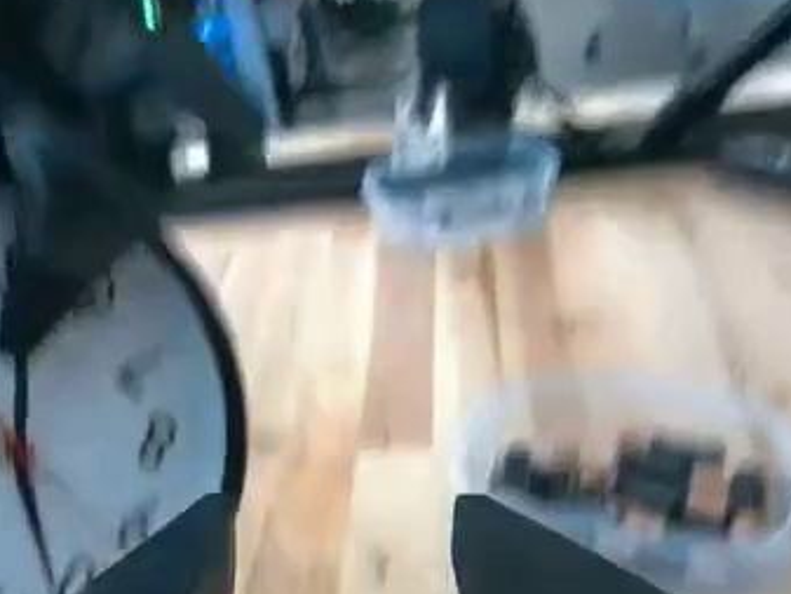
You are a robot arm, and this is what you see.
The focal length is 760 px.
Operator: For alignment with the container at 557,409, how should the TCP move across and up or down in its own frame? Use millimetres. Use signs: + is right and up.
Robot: (145, -100)
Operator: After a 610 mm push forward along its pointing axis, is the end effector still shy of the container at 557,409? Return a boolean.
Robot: False
